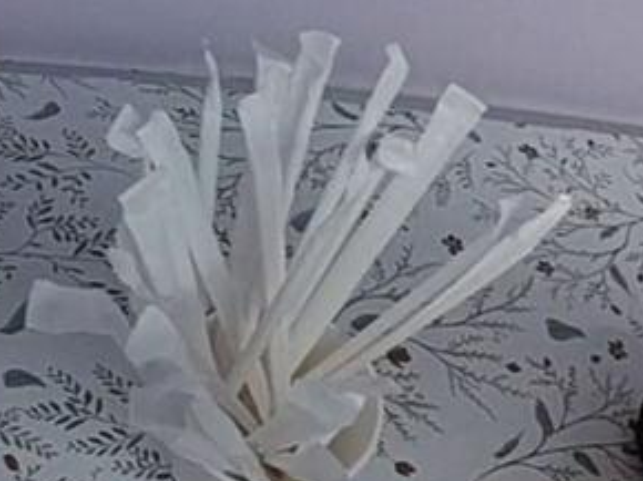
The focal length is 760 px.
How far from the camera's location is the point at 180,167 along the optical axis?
0.711 ft

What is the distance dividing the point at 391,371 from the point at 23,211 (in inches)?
9.71

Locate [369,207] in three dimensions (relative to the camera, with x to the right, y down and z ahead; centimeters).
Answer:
(1.8, -1.3, 28.8)

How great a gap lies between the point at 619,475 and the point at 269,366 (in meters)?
0.273

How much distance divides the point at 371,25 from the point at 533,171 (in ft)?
0.589

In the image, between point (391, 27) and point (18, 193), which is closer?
point (18, 193)

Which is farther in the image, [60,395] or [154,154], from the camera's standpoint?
[60,395]

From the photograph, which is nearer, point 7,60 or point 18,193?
point 18,193

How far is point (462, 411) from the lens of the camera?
1.465 feet

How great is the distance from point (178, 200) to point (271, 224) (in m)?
0.058

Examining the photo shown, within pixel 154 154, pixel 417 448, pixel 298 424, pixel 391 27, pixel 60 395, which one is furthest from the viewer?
pixel 391 27

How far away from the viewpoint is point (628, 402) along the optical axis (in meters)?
0.485

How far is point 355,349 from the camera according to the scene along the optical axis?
31.1 cm

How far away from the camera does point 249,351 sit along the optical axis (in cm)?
29.3

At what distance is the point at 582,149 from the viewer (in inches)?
25.52

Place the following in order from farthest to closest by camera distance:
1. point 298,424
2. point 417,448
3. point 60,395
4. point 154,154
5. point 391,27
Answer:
point 391,27 → point 417,448 → point 60,395 → point 298,424 → point 154,154

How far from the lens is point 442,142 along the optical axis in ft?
0.832

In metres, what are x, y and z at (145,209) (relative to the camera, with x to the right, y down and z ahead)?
(-0.043, -0.007, 0.180)

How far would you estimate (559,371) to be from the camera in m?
0.484

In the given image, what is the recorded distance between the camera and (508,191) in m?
0.585

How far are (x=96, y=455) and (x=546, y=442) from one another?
26.7cm

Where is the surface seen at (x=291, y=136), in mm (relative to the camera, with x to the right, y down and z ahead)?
(-10, -35, 254)

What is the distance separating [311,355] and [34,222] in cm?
21.4
